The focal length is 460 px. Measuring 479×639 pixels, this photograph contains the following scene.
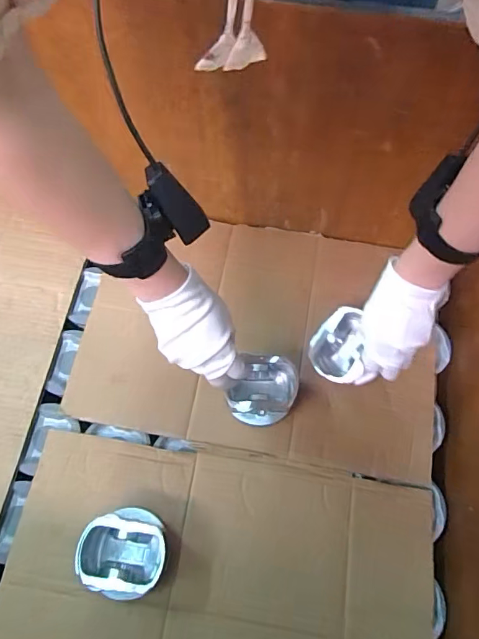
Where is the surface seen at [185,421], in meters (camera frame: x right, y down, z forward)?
(-0.072, 0.136, 0.610)

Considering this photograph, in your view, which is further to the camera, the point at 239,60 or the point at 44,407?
the point at 44,407

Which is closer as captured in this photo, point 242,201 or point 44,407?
point 44,407

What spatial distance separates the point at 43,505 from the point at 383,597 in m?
0.41

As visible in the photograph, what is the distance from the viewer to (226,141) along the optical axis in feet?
1.89

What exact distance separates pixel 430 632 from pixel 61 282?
646mm

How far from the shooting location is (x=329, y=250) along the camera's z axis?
2.317 feet

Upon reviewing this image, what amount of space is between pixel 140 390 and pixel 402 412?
35.4cm

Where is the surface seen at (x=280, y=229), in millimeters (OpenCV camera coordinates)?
(64, -142, 721)

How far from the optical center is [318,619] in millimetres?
514

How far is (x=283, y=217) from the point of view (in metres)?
0.70

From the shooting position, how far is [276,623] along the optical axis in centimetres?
51.3

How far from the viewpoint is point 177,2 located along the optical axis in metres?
0.44

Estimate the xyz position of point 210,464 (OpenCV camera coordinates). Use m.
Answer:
(-0.037, 0.187, 0.587)

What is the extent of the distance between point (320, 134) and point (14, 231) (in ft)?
1.58

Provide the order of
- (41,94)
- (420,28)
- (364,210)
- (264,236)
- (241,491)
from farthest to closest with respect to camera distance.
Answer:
1. (264,236)
2. (364,210)
3. (241,491)
4. (420,28)
5. (41,94)

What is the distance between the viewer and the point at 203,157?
60.7cm

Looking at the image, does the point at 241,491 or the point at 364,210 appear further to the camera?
the point at 364,210

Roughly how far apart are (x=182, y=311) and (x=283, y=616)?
1.196 ft

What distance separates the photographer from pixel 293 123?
0.53m

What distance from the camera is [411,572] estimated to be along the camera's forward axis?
1.729 ft

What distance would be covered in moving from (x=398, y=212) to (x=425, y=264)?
0.19 metres

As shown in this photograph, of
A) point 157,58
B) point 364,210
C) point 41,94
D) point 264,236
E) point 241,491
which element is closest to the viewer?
point 41,94
